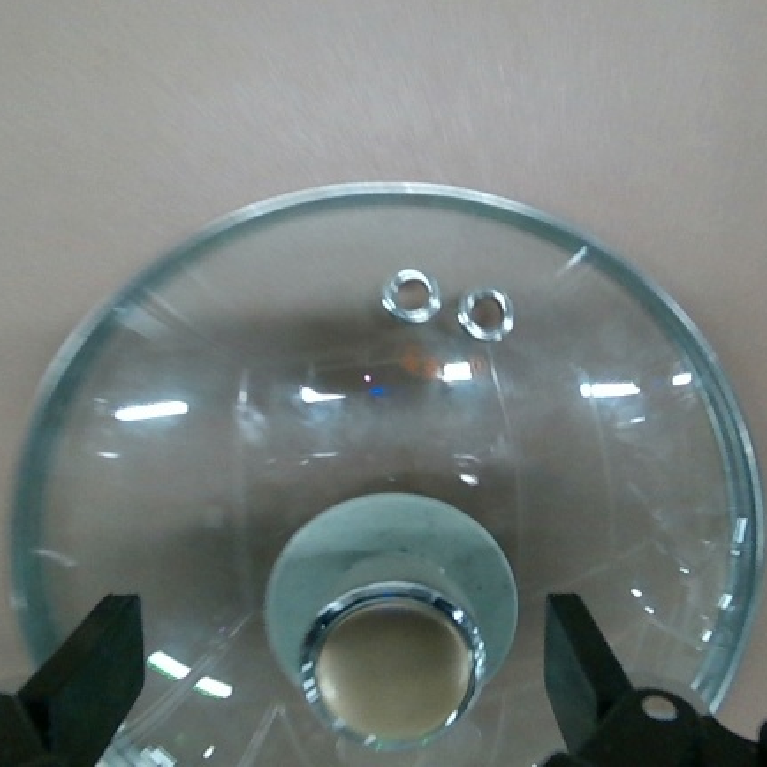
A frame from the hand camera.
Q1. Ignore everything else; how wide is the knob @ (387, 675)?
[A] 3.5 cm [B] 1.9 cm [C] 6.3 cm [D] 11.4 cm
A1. C

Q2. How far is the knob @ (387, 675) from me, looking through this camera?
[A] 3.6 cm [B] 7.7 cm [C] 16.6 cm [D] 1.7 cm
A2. C

